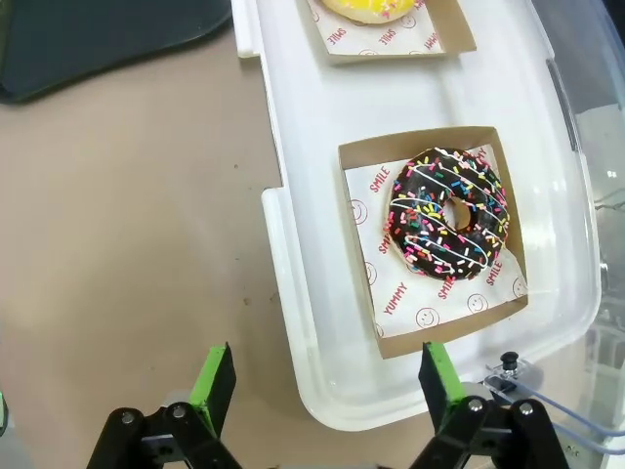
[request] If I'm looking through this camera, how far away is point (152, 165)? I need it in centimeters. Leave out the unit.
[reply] 23.5
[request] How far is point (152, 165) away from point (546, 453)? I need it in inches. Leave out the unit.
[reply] 10.6
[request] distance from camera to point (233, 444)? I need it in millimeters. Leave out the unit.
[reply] 241
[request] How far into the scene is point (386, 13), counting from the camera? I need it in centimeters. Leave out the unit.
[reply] 22.8
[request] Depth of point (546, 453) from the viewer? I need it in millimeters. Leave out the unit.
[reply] 63
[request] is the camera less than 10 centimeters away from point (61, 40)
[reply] no
